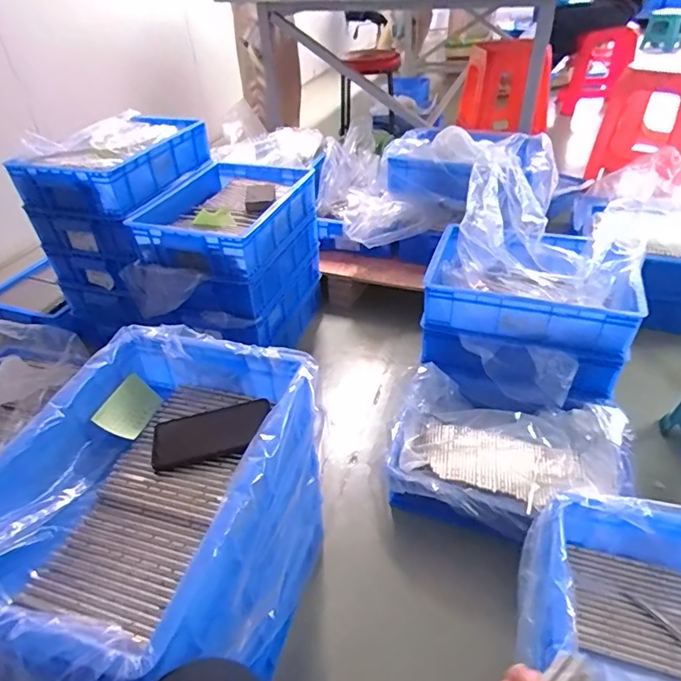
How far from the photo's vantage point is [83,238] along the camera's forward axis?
125.9 cm

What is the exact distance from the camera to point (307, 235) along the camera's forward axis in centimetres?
132.7

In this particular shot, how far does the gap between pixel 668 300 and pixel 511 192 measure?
0.559 meters

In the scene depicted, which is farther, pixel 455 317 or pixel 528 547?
pixel 455 317

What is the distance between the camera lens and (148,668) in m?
0.395

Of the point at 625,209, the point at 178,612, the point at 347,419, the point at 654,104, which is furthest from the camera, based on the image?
the point at 654,104

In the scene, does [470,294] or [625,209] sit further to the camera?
[625,209]

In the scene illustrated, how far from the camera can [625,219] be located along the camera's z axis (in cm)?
135.6

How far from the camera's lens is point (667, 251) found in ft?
4.097

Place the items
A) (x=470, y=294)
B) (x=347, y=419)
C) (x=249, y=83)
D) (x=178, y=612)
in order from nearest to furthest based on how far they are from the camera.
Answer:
(x=178, y=612) → (x=470, y=294) → (x=347, y=419) → (x=249, y=83)

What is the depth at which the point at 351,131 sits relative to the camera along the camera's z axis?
1.776 metres

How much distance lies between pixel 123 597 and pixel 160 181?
989mm

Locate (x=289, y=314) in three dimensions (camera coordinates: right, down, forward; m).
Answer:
(-0.136, -0.070, 1.317)

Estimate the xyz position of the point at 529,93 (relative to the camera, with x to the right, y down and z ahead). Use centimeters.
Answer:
(65.0, -84.8, 171.0)

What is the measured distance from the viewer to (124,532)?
0.589m

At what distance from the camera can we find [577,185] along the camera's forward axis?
1.869m

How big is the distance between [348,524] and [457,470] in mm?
235

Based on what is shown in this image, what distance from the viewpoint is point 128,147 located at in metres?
1.250

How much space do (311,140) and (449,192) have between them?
540 mm

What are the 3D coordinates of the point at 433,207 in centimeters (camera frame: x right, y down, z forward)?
(26.4, -37.5, 140.3)

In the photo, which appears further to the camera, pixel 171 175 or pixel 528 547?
pixel 171 175

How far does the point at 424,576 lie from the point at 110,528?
0.530 metres

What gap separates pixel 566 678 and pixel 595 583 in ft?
1.727
